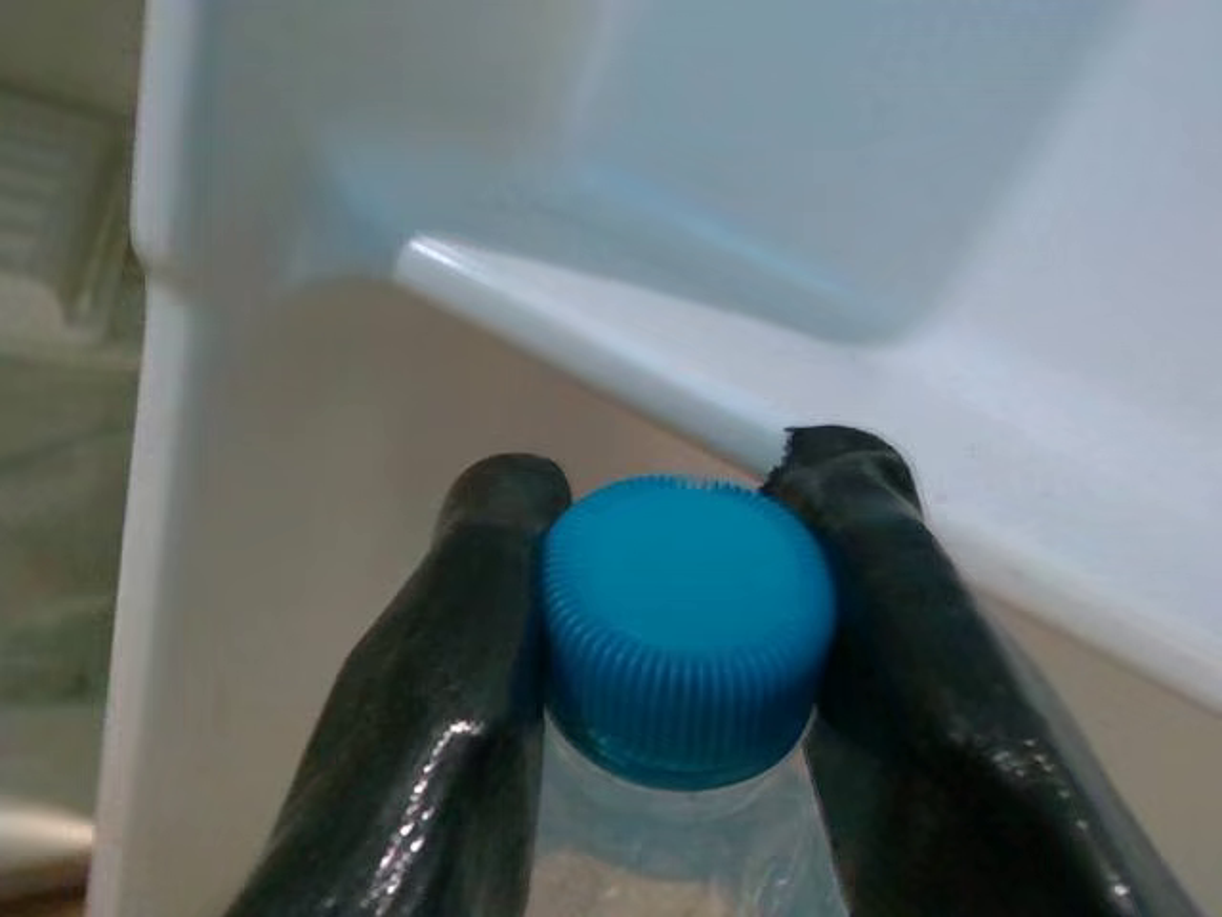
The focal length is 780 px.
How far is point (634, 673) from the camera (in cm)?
6.5
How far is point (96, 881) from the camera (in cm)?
15.5
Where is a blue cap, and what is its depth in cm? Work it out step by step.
Position in the image: (684, 587)
Edges: (688, 480), (688, 788)
Size in pixels = 788 − 480 = 308 px
Physical size ≈ 2.9 cm
Depth = focal length × physical size / size in pixels = 780 × 2.9 / 308 = 7.3 cm
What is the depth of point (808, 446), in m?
0.09
